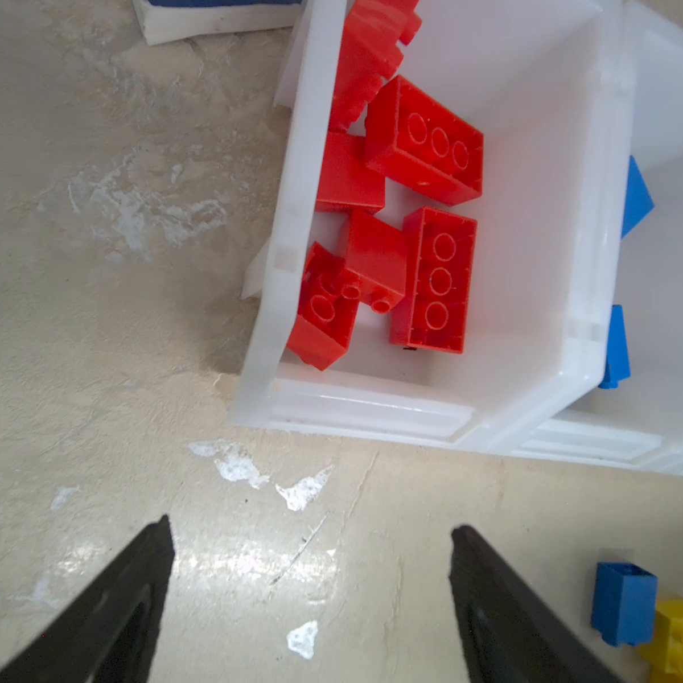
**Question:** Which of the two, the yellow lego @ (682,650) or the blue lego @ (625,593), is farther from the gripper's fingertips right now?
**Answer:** The yellow lego

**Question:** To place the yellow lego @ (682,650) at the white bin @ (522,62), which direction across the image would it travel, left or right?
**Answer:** Left

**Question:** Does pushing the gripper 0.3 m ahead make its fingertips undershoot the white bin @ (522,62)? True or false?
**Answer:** False

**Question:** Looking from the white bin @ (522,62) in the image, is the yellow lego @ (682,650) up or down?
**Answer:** Down

